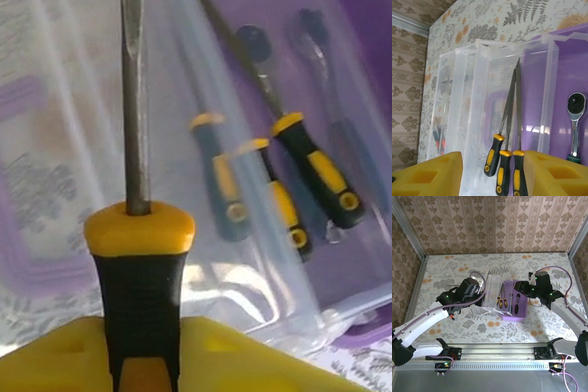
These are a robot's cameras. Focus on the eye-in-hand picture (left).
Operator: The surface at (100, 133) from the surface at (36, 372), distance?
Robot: 259 millimetres
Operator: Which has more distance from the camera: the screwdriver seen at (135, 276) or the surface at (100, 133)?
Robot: The surface at (100, 133)
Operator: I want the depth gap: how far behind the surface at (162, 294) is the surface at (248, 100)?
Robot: 185 millimetres
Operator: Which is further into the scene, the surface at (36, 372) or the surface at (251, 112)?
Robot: The surface at (251, 112)
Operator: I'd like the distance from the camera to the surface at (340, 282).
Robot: 251 millimetres
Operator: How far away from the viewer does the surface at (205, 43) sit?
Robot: 206 millimetres
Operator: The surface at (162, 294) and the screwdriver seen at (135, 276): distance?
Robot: 5 millimetres
